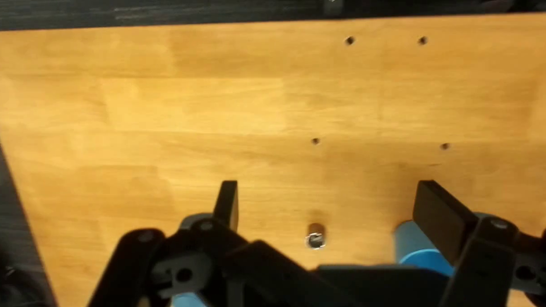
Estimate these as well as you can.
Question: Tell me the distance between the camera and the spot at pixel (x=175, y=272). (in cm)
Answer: 11.0 cm

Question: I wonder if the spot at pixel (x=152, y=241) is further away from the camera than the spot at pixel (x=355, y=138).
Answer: No

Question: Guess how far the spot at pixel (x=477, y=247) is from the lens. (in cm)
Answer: 9.6 cm

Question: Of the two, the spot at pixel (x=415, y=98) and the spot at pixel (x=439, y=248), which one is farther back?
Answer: The spot at pixel (x=415, y=98)

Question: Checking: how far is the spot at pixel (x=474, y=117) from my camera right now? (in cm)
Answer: 38.8 cm

